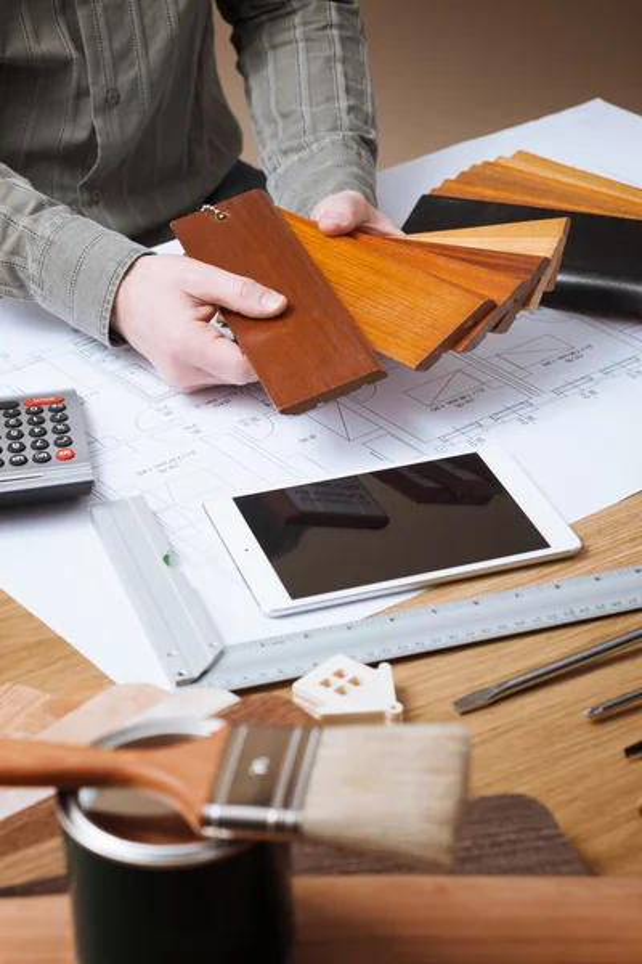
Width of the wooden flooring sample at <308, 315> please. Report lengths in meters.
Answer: Roughly 0.07 meters.
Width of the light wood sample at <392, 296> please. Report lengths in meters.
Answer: Roughly 0.06 meters.
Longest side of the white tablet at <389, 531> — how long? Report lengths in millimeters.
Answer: Around 186 millimeters long.
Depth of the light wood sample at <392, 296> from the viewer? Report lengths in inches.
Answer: That's 49 inches.
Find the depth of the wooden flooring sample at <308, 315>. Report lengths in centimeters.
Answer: I'd estimate 122 centimeters.
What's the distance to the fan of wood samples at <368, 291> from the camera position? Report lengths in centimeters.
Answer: It's roughly 125 centimeters from the lens.
